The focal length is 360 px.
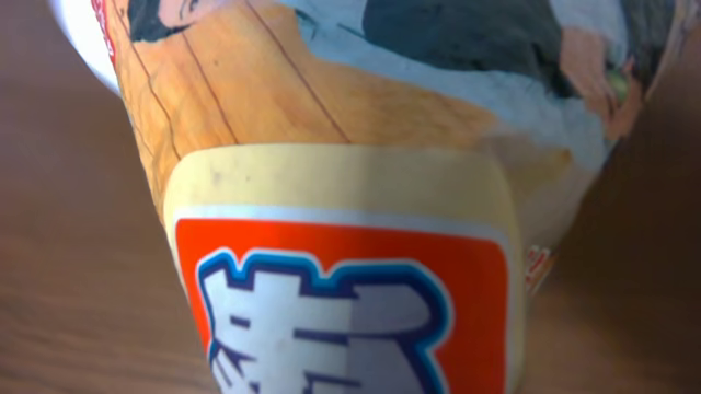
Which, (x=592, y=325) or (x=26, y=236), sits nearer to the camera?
(x=592, y=325)

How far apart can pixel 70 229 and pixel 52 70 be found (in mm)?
84

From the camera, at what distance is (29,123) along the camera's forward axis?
181 millimetres

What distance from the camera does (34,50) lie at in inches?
7.29

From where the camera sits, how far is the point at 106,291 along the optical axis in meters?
0.167

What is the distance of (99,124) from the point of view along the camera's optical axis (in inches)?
6.96

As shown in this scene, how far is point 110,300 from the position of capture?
6.54 inches

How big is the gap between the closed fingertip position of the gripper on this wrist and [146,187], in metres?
0.129

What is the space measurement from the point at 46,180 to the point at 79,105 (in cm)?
4.1

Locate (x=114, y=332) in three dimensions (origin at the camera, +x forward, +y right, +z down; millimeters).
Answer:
(164, -108, 64)

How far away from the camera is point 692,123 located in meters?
0.149

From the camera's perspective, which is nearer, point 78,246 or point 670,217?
point 670,217

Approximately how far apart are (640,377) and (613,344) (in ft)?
0.049

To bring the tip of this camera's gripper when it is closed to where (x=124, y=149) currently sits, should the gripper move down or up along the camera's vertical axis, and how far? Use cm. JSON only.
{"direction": "up", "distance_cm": 5.8}

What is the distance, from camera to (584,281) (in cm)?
14.6

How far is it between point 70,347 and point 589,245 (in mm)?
238

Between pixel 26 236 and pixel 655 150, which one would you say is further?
pixel 26 236

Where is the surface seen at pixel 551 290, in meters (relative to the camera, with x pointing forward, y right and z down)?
(0.147, 0.085, 0.040)

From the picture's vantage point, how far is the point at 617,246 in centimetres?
14.7

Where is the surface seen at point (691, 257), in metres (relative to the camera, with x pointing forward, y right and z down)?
(0.143, 0.140, 0.025)

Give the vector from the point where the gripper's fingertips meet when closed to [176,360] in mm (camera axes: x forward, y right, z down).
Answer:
(65, -77, 40)

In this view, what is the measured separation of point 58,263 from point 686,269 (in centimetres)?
27.9

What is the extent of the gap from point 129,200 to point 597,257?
212 millimetres

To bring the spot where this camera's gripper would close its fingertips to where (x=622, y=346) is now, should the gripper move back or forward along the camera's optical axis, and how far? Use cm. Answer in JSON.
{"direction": "forward", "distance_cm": 4.8}

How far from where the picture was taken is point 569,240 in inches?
5.86
